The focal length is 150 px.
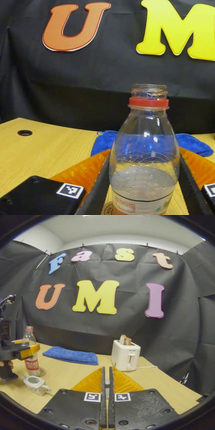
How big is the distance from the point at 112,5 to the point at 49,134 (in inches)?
23.99

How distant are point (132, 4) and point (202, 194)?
65.5cm

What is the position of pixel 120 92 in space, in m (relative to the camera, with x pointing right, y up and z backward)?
(0.043, 0.058, -0.498)

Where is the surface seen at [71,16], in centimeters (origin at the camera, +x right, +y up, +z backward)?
(-18.7, 43.2, -52.3)

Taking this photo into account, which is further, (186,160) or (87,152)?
(87,152)

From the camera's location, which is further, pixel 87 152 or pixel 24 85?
pixel 24 85

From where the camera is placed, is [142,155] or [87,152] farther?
[87,152]

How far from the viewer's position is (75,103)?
554 millimetres

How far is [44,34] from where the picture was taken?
54.6cm

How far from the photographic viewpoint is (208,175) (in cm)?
7.5

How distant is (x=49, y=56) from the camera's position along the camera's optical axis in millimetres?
551

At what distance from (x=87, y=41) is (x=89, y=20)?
0.11 metres

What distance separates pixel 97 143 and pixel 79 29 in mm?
490

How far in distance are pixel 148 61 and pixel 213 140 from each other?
0.41 m

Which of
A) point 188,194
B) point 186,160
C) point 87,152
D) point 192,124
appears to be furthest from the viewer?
point 192,124

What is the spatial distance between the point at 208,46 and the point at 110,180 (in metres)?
0.58

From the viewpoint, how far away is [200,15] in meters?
0.40

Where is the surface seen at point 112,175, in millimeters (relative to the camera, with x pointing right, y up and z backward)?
(0, -61, -107)

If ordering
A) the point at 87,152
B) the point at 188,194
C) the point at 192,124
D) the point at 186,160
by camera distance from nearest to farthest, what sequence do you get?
the point at 188,194, the point at 186,160, the point at 87,152, the point at 192,124

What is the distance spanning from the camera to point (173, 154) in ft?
0.31

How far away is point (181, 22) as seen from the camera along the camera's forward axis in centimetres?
41.9

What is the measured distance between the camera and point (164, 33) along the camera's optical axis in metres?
0.44

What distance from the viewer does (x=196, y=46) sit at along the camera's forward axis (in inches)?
16.78
